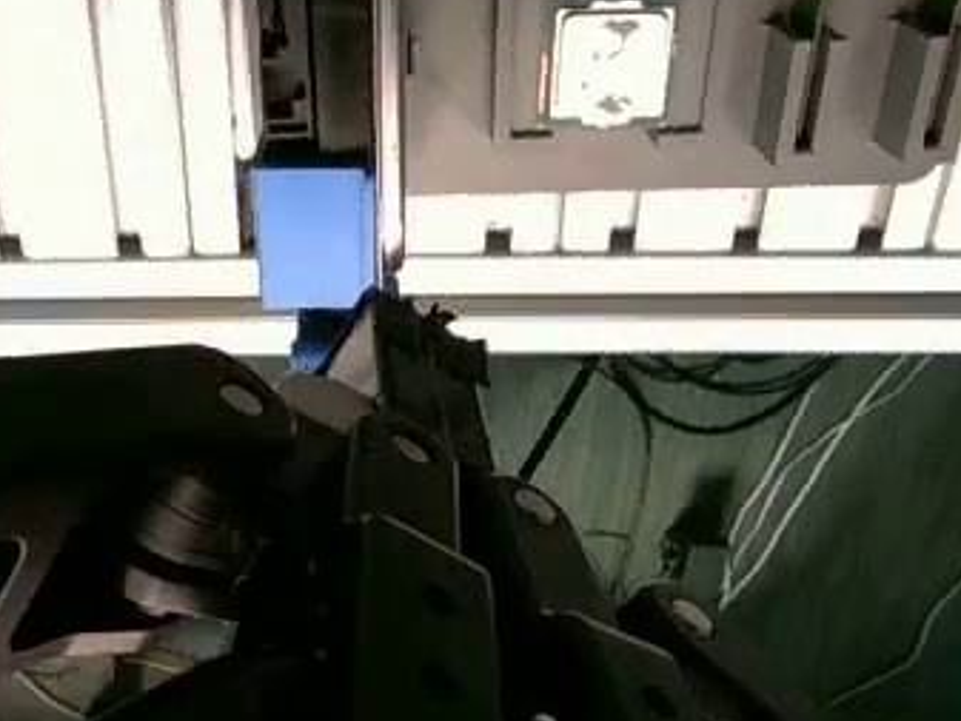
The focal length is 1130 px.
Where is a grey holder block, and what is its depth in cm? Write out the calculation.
Position in the image: (931, 84)
Opposite edges: (916, 157), (940, 34)
Apparent size = sqrt((940 - 916)**2 + (157 - 34)**2) = 125 px
Actual size ~ 3.3 cm
Depth = focal length * actual size / apparent size = 1130 * 3.3 / 125 = 29.8 cm
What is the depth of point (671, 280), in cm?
37.1
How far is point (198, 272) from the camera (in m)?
0.373
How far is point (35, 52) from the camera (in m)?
0.336
